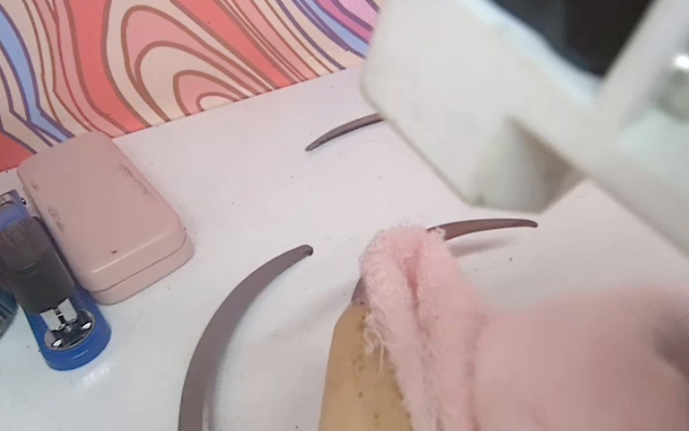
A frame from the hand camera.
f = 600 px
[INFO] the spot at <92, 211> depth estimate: 15.4in
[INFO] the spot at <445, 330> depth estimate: 5.7in
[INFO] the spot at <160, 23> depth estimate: 21.0in
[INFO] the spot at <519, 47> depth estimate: 2.6in
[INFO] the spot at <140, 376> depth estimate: 12.7in
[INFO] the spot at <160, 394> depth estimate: 12.2in
